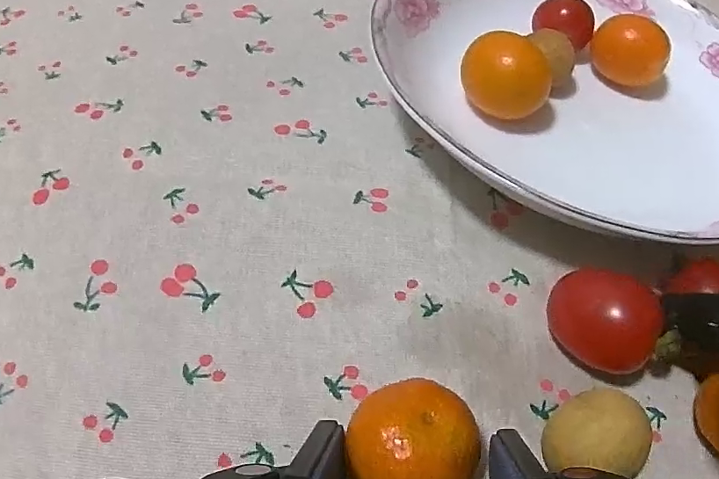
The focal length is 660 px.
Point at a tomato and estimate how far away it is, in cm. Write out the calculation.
Position in the image: (602, 315)
Endpoints: (548, 295), (657, 342)
Span in the image = √((657 − 548)² + (342 − 295)²) = 119 px
Actual span ≈ 3.6 cm
Depth = focal length × actual span ÷ span in the image = 660 × 3.6 ÷ 119 = 20.0 cm
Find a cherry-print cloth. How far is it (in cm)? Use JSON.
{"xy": [139, 225], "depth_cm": 20.4}
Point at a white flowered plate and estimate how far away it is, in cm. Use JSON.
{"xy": [700, 157], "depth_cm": 26.1}
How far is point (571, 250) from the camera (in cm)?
22.7
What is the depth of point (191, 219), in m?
0.209
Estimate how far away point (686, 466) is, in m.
0.188
